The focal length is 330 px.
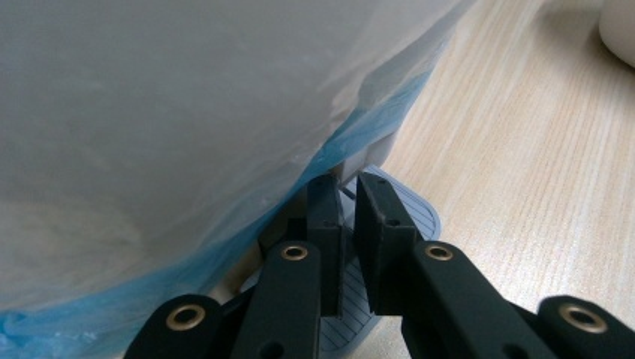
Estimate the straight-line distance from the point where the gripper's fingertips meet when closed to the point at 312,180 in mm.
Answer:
20

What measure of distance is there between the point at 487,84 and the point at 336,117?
135mm

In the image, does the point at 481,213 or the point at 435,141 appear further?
the point at 435,141

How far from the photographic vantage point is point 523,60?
0.636 ft

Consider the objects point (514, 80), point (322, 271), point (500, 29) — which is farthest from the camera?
point (500, 29)

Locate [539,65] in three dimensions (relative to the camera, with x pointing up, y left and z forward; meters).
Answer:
(0.068, -0.132, 0.191)

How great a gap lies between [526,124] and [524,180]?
3.7 cm

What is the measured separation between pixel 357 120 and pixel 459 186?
0.070m

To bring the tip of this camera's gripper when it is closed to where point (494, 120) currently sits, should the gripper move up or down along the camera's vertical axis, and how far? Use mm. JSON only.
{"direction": "up", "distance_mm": 38}

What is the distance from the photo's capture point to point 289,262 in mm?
64

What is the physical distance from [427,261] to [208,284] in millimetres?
68

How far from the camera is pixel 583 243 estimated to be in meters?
0.123

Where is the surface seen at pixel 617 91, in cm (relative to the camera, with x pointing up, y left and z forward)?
(4.8, -16.4, 17.6)

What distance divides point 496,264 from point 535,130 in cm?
8.0

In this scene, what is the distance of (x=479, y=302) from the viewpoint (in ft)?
0.169

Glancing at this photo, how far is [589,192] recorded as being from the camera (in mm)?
137

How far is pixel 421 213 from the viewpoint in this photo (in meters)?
0.119

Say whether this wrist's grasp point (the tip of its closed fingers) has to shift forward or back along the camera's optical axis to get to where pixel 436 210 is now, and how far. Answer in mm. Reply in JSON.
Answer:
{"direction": "forward", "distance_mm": 19}

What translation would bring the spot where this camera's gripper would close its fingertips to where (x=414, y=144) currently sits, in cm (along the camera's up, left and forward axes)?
(2.4, -3.6, 4.1)

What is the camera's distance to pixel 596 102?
0.562 feet

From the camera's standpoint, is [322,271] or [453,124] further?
[453,124]

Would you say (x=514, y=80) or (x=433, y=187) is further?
(x=514, y=80)

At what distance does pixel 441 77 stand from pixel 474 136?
4.7 centimetres

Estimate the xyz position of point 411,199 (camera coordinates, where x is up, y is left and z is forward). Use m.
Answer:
(-0.008, -0.036, 0.125)

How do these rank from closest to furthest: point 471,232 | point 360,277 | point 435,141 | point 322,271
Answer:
point 322,271, point 360,277, point 471,232, point 435,141

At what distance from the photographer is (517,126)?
0.528 ft

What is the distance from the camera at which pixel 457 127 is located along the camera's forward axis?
0.160 meters
